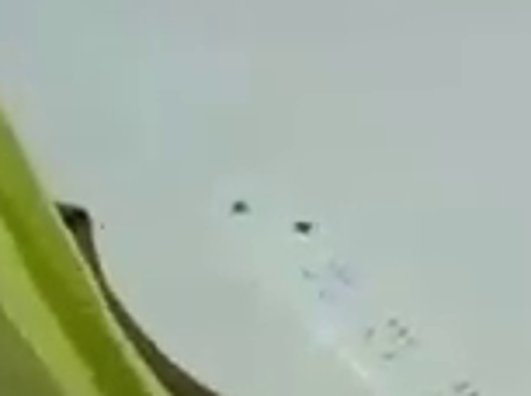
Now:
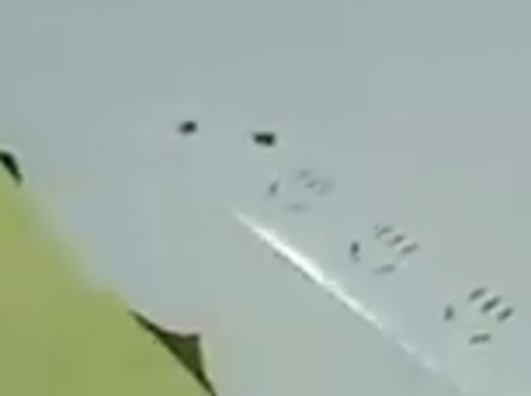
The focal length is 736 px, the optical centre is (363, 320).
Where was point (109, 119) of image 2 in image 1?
[168, 186]
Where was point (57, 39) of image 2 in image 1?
[124, 95]
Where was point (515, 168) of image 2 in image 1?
[510, 276]
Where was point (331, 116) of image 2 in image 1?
[359, 209]
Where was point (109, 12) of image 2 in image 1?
[172, 73]
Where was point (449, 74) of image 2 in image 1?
[465, 178]
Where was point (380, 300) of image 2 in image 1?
[383, 384]
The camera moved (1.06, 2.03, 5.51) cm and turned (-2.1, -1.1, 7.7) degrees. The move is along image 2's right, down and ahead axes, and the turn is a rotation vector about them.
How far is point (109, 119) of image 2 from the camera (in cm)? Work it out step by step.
In image 1: (168, 186)
Lens distortion: too large to triangulate
Depth ≈ 29.3 cm
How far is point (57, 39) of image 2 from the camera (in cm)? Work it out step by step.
In image 1: (124, 95)
Lens distortion: too large to triangulate
Depth ≈ 33.6 cm
